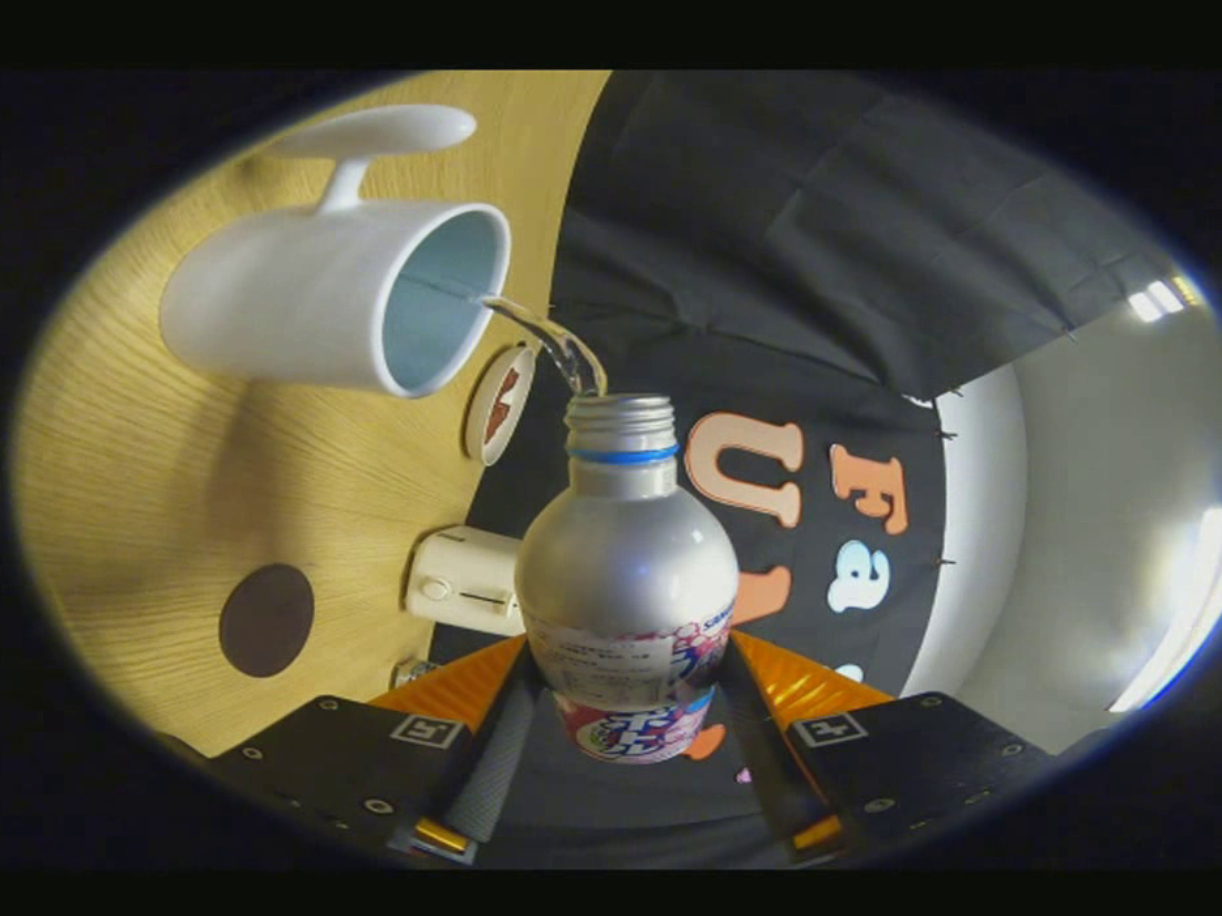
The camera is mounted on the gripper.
Reading the objects left to right like words in a sentence, does the bottle @ <627, 572> come before or after the white ceramic mug?
A) before
B) after
-> B
Suppose the picture is mirrored top-to-bottom. Is the white ceramic mug then to the right or left of the bottle @ <627, 572>?
A) left
B) right
-> A
